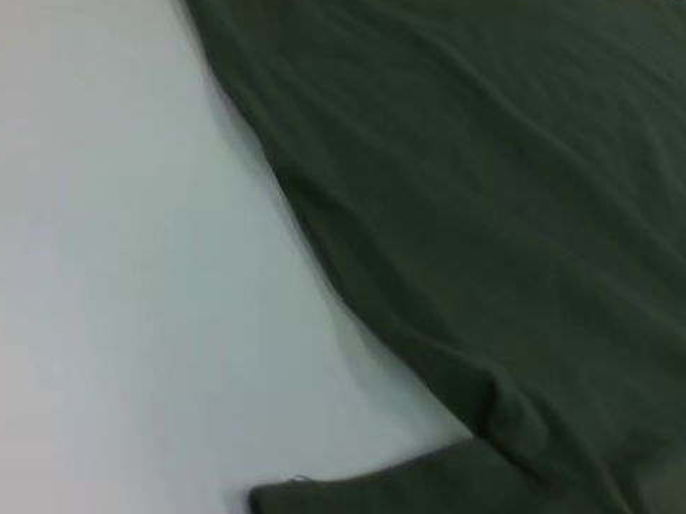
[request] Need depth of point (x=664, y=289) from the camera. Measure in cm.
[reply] The depth of point (x=664, y=289) is 40.7 cm.
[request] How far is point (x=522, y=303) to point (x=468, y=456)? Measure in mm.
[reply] distance from point (x=522, y=303) to point (x=468, y=456) is roughly 88 mm
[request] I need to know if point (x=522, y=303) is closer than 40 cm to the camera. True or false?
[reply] True
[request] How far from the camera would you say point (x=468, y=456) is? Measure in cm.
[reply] Point (x=468, y=456) is at a depth of 27.8 cm.
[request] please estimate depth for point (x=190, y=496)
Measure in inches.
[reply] Looking through the camera, point (x=190, y=496) is about 8.8 in away.
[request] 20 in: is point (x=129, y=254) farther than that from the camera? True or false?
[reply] False
